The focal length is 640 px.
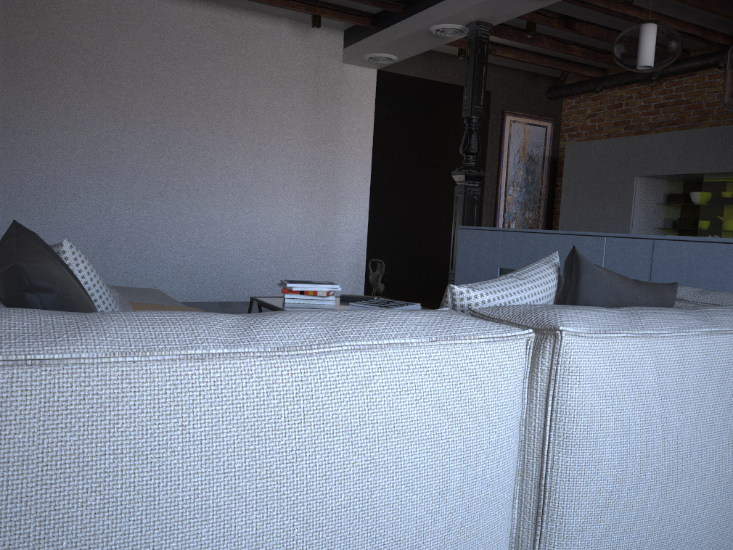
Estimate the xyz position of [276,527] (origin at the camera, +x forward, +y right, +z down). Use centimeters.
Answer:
(84, -12, 33)

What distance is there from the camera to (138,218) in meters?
5.71

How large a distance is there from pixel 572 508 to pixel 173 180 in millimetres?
5283

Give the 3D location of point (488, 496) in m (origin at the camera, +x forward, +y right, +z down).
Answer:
(1.04, 0.20, 0.36)

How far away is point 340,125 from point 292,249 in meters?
1.36

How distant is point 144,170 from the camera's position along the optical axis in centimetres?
569

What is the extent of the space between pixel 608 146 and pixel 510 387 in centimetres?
596

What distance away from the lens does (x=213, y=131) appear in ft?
19.5

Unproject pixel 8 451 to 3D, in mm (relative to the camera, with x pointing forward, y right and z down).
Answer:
(710, -396, 195)

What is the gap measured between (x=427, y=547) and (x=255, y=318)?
432 mm

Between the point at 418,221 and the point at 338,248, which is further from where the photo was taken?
the point at 418,221

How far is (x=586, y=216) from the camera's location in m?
6.65

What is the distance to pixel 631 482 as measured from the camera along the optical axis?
1.18 m

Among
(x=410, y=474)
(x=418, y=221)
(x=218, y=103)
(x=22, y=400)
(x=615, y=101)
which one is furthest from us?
(x=418, y=221)

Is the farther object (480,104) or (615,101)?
(615,101)

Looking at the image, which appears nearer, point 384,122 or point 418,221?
point 418,221

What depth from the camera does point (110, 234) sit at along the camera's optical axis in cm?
561

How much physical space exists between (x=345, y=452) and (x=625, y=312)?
0.74 metres

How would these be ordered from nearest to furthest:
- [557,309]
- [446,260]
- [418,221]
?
1. [557,309]
2. [446,260]
3. [418,221]

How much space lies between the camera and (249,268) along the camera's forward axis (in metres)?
6.23

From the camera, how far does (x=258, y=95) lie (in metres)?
6.11

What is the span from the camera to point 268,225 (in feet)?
20.6

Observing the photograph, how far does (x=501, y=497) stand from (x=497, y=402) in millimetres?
165
